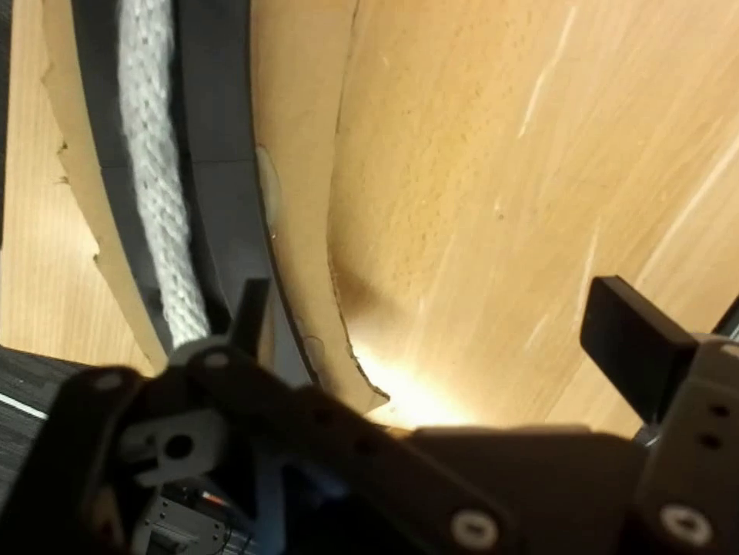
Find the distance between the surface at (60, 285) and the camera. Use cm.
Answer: 31.8 cm from the camera.
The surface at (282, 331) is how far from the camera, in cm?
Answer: I'd say 27.8 cm.
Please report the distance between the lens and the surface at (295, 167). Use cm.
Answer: Roughly 25.7 cm.
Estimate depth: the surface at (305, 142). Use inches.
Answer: Estimated at 10.0 in.
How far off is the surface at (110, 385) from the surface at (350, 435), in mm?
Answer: Estimated: 47 mm.
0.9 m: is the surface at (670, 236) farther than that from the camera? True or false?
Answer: false
